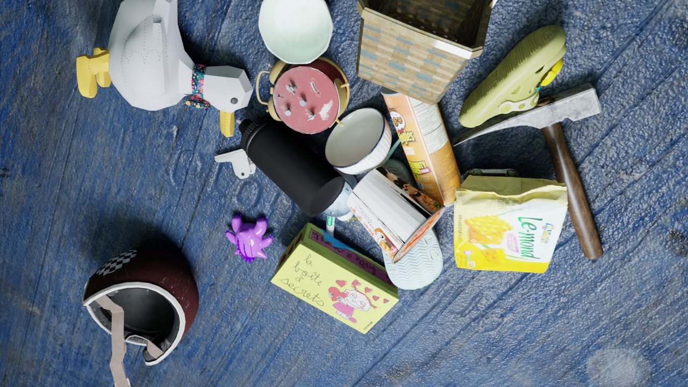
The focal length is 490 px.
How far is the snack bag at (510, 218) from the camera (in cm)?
80.5
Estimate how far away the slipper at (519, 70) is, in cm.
72.7
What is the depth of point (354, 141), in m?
0.789
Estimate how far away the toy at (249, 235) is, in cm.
99.1
